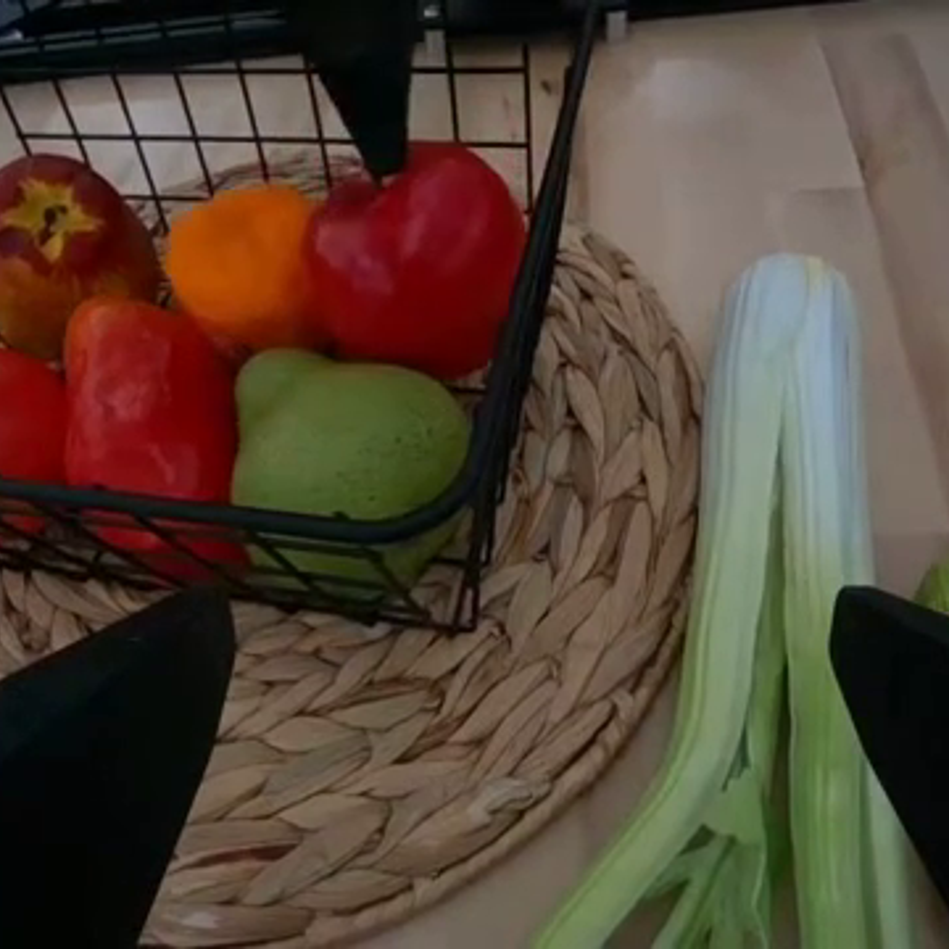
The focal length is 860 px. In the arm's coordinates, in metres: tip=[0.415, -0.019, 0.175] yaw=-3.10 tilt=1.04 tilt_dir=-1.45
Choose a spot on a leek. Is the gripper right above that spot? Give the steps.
Leek: pixel (781, 502)
Spot straight below the gripper: (587, 907)
Offset right in the picture ≈ 0.072 m
Offset up in the picture ≈ 0.115 m
Picture right, in the arm's axes = (cos(yaw), sin(yaw)) = (cos(-3.10), sin(-3.10)) = (-0.999, -0.042)
Picture up, in the arm's axes = (-sin(yaw), cos(yaw)) = (0.042, -0.999)
Move = offset right × picture right + offset up × picture up = 0.072 × (-0.999, -0.042) + 0.115 × (0.042, -0.999) = (-0.067, -0.118) m
New position = tip + move = (0.415, -0.019) + (-0.067, -0.118) = (0.348, -0.137) m
Length of the move = √((-0.067)² + (-0.118)²) = 0.136 m
Lined up (within 0.02 m)? 0.136 ≥ 0.02, so no
